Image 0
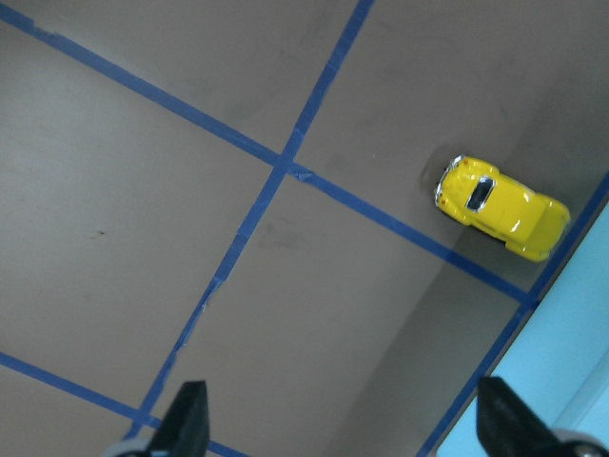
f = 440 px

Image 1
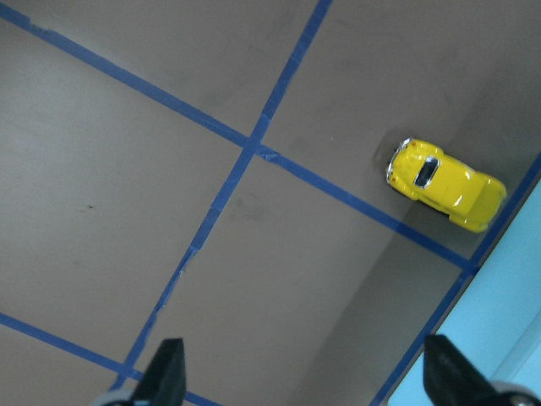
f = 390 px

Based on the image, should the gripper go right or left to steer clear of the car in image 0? Left
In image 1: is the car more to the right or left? Right
